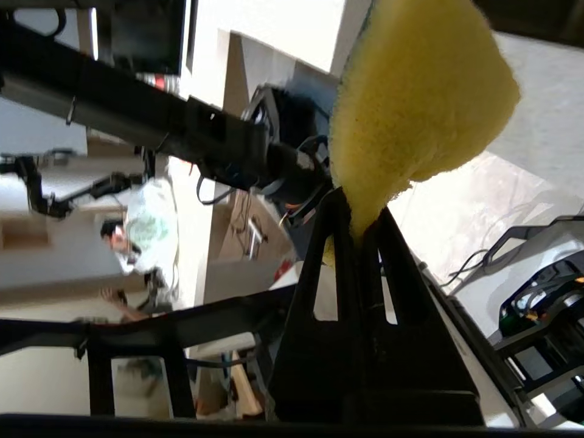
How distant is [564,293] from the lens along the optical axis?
90.8cm

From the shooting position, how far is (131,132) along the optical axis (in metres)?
0.448

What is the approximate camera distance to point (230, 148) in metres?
0.508

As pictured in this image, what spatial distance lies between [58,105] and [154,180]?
4.647ft

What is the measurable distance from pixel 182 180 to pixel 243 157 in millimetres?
1215

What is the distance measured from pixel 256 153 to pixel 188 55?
95.2cm

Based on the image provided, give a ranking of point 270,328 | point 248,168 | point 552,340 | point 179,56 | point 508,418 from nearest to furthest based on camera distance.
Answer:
point 270,328 < point 508,418 < point 248,168 < point 552,340 < point 179,56

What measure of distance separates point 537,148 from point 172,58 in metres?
1.248

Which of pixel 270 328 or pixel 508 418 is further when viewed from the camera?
pixel 508 418

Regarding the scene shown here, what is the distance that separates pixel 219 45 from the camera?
1.134m

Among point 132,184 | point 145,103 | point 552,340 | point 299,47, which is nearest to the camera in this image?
point 145,103

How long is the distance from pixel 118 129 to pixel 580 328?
102.3 cm

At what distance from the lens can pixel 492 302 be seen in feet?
3.432

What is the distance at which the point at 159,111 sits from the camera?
457 mm

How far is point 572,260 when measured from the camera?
34.10 inches

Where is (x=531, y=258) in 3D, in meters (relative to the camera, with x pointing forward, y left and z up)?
(0.944, -0.603, -0.100)

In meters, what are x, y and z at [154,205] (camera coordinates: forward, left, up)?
(1.778, 0.609, 0.058)

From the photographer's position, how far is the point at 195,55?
127.7 centimetres

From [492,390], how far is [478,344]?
0.177 ft

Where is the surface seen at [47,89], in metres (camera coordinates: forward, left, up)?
(0.400, 0.242, 0.128)

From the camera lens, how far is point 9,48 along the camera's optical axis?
0.376 m

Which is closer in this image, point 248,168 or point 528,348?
point 248,168

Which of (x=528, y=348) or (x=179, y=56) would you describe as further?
(x=179, y=56)
